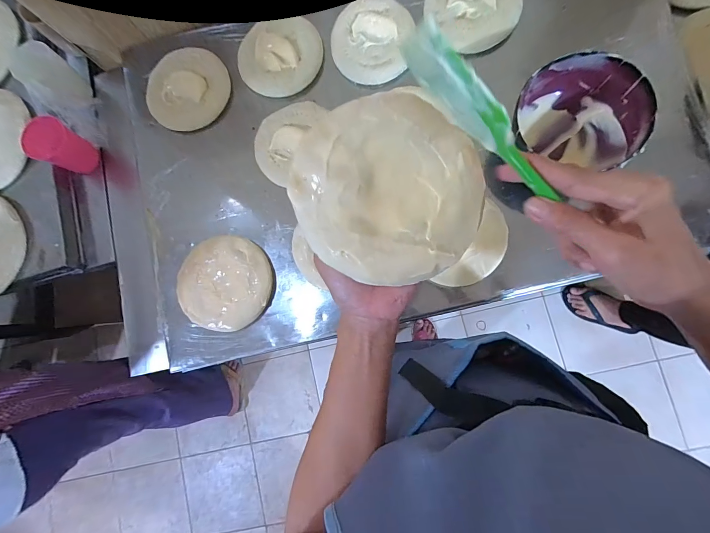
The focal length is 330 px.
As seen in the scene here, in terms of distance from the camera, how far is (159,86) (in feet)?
1.869

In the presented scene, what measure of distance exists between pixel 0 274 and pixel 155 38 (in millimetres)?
502

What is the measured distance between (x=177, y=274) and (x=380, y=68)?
47.9cm

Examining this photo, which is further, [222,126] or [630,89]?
[222,126]

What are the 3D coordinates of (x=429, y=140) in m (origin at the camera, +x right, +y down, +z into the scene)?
(0.058, -0.097, 0.255)

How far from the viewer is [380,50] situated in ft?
1.810

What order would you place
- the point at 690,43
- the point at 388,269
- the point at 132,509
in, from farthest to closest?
the point at 132,509
the point at 690,43
the point at 388,269

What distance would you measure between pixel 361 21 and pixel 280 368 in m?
1.133

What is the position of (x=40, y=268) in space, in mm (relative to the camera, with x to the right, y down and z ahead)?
(-588, 3, 617)

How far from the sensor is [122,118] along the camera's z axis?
25.88 inches

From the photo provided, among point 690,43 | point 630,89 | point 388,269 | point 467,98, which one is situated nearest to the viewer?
point 467,98

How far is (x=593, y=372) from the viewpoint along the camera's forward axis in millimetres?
1083

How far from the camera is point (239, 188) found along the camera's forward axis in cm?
60.7

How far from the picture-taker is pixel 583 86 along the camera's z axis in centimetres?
47.4

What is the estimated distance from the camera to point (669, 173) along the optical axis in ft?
1.683

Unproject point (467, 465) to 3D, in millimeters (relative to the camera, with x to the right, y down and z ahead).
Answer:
(65, 115, 191)

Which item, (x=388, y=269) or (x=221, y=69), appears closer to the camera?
(x=388, y=269)

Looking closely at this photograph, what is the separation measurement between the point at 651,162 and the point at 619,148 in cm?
13.6

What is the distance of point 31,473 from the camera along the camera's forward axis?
56.8cm

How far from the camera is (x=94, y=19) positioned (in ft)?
1.839

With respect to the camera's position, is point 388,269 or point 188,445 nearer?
point 388,269

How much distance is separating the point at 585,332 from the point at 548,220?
108.6 cm

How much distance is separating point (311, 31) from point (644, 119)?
518mm
